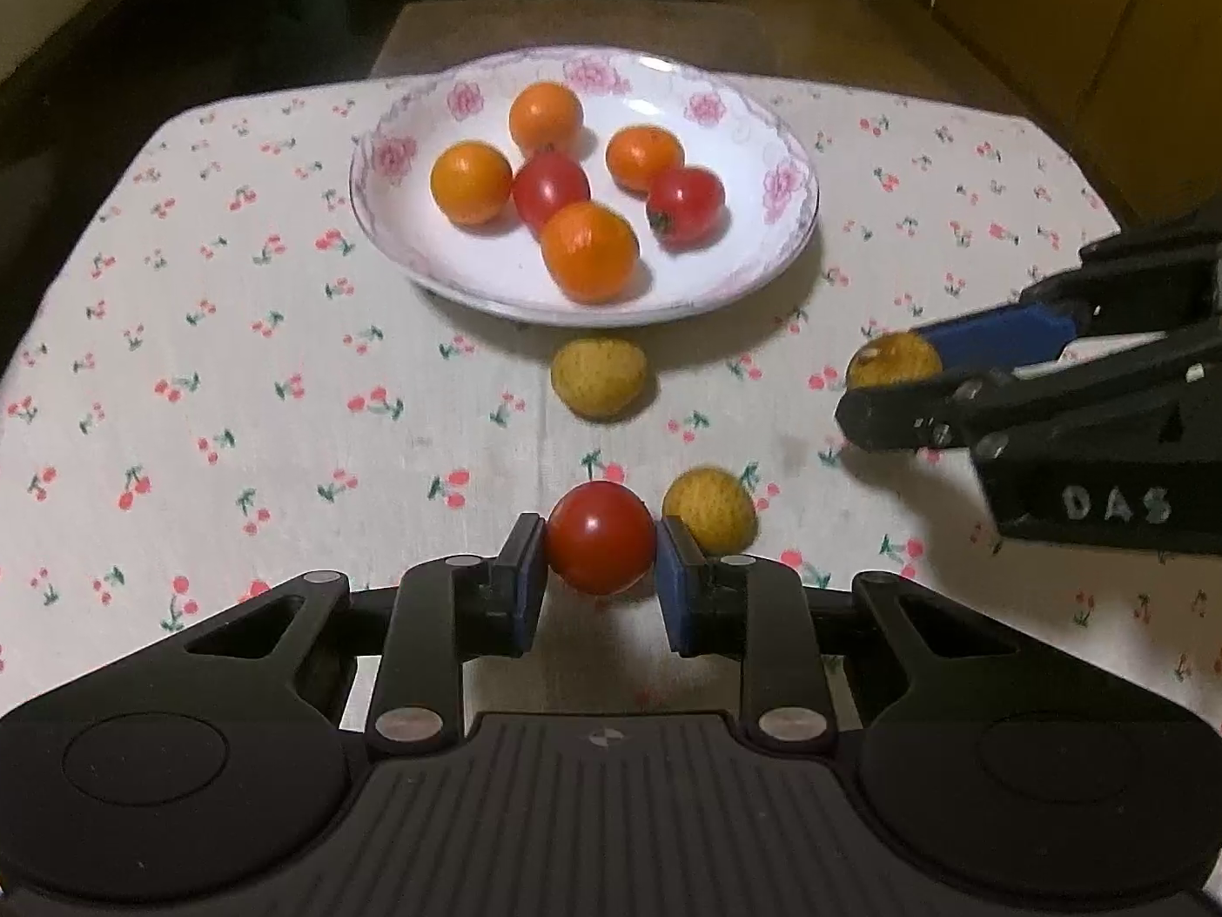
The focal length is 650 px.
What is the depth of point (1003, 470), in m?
0.10
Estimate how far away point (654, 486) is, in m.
0.20
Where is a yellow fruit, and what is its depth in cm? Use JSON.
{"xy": [705, 501], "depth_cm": 17.5}
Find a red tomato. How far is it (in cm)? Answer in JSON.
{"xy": [599, 540], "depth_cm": 14.2}
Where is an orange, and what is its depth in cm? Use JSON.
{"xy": [589, 245], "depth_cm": 21.0}
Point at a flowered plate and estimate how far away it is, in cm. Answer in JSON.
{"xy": [493, 268], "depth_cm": 23.7}
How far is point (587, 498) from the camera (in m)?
0.15
